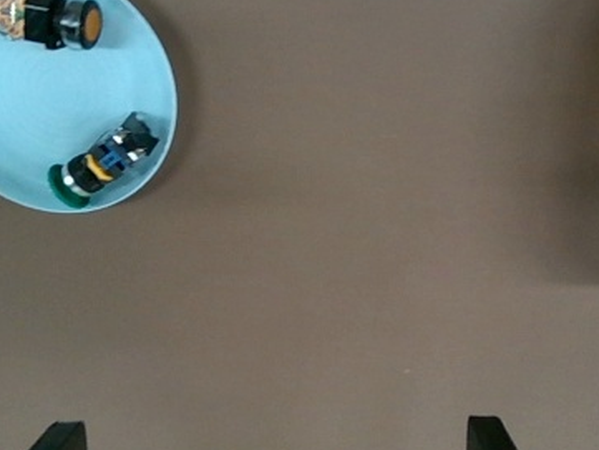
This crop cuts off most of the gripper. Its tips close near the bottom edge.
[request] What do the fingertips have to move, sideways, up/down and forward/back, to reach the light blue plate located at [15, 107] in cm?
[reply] left: 22.1 centimeters; up: 9.5 centimeters; forward: 32.8 centimeters
